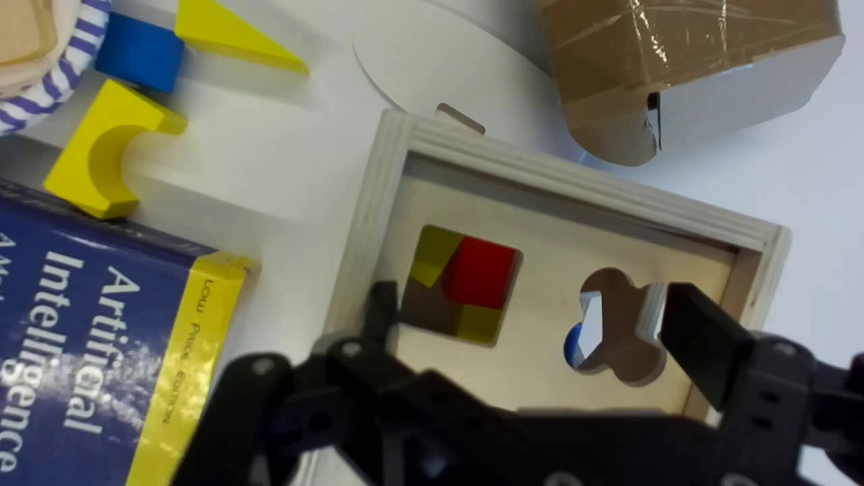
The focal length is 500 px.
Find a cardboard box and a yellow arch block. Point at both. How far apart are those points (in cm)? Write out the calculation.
Cardboard box: at (679, 69), depth ≈ 23.7 cm
Yellow arch block: at (85, 177), depth ≈ 23.3 cm
Difference across the image ≈ 28.6 cm
Depth difference = 23.7 − 23.3 = 0.4 cm
Distance = √(difference across the image² + depth difference²) = √(28.6² + 0.4²) = 28.6 cm
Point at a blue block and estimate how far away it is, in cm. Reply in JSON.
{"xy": [139, 56], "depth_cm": 24.0}
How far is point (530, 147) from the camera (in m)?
0.284
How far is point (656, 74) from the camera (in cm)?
23.4
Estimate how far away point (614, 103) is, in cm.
24.1
